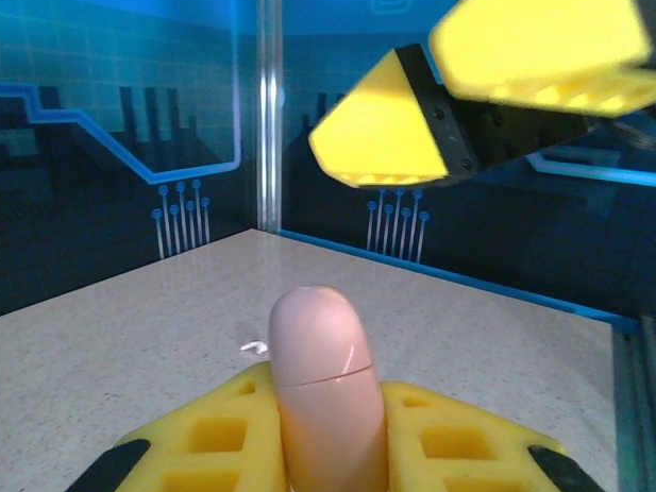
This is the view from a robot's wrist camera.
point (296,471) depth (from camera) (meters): 0.071
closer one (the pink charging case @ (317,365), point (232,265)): pink charging case @ (317,365)
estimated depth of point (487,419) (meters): 0.069
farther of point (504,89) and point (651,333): point (651,333)
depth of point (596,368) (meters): 0.495
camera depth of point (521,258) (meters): 0.702
